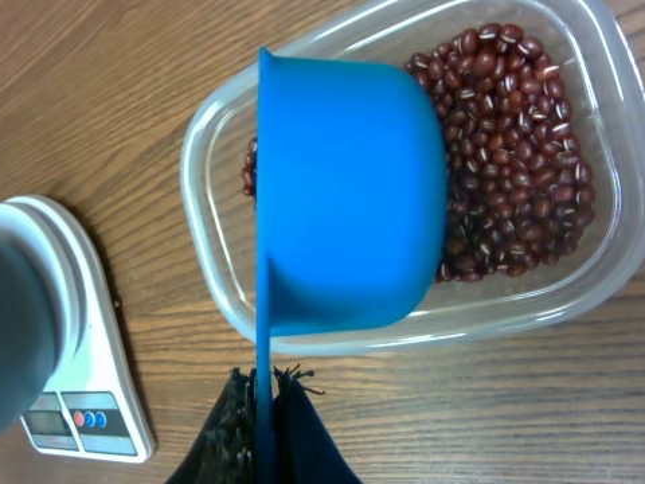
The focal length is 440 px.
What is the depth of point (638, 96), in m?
0.12
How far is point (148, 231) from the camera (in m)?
0.31
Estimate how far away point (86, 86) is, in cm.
32.0
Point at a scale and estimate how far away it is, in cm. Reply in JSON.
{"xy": [83, 421], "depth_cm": 35.0}
